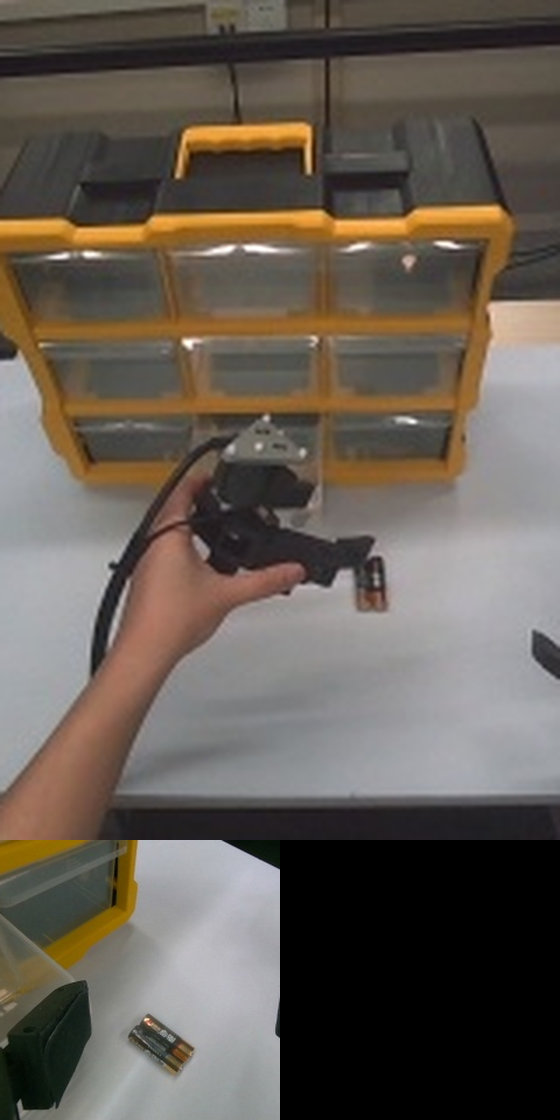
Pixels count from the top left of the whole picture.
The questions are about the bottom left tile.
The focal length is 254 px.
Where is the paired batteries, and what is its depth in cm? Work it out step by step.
Location: (162, 1042)
Edges: (138, 1025), (185, 1063)
Size in pixels = sqrt((185 - 138)**2 + (1063 - 1025)**2) = 60 px
Real size ~ 4.9 cm
Depth = focal length * real size / size in pixels = 254 * 4.9 / 60 = 20.7 cm
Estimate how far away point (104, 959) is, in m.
0.257
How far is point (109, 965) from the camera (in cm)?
25.4
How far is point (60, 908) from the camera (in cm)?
20.7
